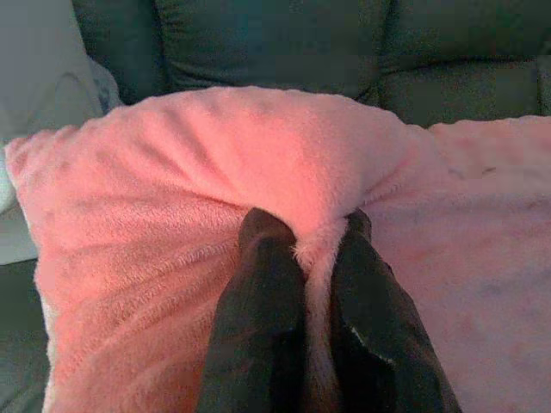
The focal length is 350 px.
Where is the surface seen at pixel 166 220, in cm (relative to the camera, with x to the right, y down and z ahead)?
(-3.3, 0.4, 10.4)

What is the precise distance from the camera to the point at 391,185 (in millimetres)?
107

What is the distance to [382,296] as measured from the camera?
62 mm

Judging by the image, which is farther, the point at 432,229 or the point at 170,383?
the point at 432,229

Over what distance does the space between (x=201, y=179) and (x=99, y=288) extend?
0.136 feet

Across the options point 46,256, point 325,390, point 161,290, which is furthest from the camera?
point 46,256

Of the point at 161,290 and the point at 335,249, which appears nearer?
the point at 335,249

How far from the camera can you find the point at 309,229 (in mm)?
76

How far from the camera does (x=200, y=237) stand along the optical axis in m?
0.103

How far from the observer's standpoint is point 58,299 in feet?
0.333

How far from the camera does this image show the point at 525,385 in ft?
0.292

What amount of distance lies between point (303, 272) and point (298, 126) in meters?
0.039

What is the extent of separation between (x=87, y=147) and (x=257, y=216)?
0.257 feet

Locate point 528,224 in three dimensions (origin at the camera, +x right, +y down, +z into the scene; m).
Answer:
(0.086, 0.006, 0.122)

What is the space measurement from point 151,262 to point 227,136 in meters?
0.043

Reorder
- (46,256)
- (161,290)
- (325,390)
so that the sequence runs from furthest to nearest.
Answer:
1. (46,256)
2. (161,290)
3. (325,390)

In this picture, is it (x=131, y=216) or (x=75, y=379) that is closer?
(x=75, y=379)

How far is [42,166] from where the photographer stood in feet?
0.449

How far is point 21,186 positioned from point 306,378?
5.44 inches

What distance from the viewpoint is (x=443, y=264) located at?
0.353 ft

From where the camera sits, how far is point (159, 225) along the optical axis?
0.104m

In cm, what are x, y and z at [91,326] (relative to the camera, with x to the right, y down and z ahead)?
(-4.7, 3.0, 8.8)

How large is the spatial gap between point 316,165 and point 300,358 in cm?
4.1
